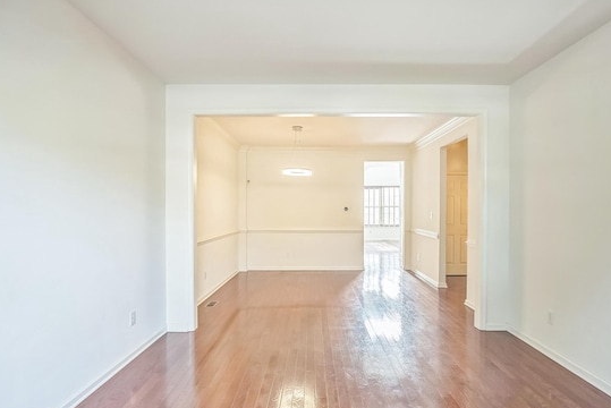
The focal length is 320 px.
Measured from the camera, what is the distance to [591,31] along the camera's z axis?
2.35 metres

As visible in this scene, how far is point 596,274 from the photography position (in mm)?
2308

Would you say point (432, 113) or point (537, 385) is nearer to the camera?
point (537, 385)

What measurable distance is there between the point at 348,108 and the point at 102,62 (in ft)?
7.12

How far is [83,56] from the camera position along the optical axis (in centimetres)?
227

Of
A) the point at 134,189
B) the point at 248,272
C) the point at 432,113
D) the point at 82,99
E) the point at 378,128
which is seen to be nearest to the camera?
the point at 82,99

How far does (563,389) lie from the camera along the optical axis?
2.23 m

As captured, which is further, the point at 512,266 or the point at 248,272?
the point at 248,272

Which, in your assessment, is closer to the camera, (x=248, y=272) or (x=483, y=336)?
(x=483, y=336)

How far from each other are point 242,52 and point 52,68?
132cm

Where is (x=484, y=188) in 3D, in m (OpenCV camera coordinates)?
(1.93, -0.16, 3.39)

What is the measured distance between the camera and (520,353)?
2.83 metres

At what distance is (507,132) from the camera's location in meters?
3.40

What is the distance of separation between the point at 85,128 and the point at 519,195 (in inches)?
151

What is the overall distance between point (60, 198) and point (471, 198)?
437cm

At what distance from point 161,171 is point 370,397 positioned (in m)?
2.82

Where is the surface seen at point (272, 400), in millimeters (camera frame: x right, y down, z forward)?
(-221, 1343, 2150)

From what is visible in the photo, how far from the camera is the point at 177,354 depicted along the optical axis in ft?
9.46

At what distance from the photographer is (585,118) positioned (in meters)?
2.44

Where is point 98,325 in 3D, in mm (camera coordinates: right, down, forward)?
(-1510, 893, 2360)

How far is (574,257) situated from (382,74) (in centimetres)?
230

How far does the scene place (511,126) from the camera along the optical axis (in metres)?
3.36

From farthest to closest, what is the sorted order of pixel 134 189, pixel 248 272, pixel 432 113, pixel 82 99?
pixel 248 272 → pixel 432 113 → pixel 134 189 → pixel 82 99
